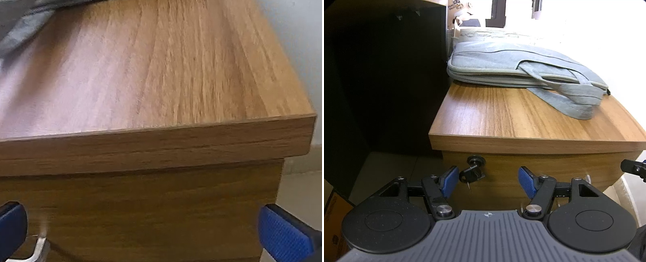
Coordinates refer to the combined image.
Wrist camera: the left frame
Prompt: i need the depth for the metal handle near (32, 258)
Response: 8.1 inches.

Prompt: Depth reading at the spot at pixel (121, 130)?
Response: 5.8 inches.

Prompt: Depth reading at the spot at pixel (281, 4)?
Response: 21.9 inches.

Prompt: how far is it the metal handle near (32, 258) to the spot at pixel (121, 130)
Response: 4.6 inches.

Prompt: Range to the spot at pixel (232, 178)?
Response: 6.8 inches.

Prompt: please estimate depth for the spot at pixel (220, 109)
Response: 5.9 inches.

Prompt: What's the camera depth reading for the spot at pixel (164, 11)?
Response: 9.0 inches.

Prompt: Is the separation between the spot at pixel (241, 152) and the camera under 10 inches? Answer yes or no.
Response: Yes.

